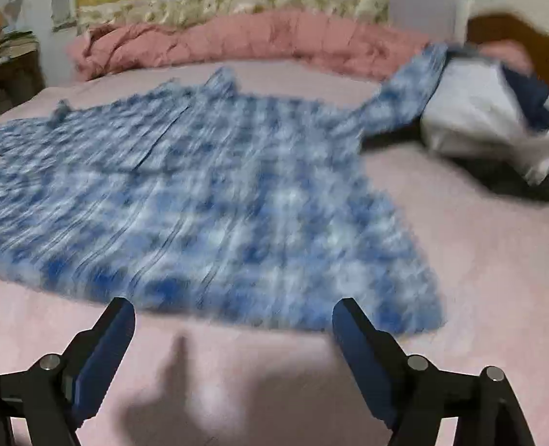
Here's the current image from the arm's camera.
The spot at (57, 262) is how far from the camera? (in centimetres) Answer: 17.0 cm
Which is further into the scene, the spot at (28, 75) or the spot at (241, 28)? Answer: the spot at (28, 75)
What's the 3D distance the spot at (28, 75) to the spot at (156, 61)? (in centimetres) Answer: 102.7 cm
Along the viewing direction, how far away is the spot at (109, 164)? (in centimetres) Answer: 31.7 cm
The spot at (156, 61) — depth? (in centimetres) Answer: 95.3 cm
How far from the camera would you say the spot at (112, 444) is? (in centimetres) Answer: 9.4 cm
What's the camera depth reading for the spot at (338, 178)? (in centimetres) Answer: 28.2 cm
